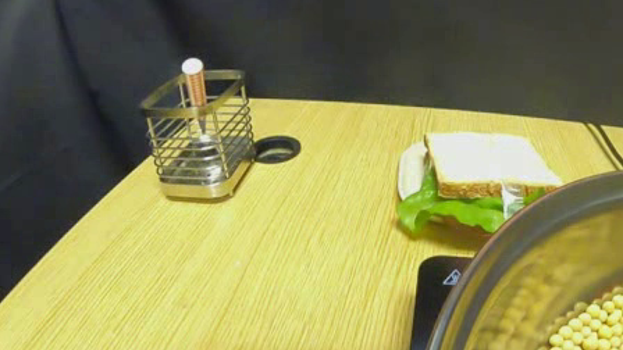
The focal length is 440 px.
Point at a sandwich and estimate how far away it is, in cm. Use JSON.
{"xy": [474, 177], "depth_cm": 32.0}
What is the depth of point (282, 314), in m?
0.260
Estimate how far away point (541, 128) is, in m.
0.513
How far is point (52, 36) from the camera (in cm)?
46.1
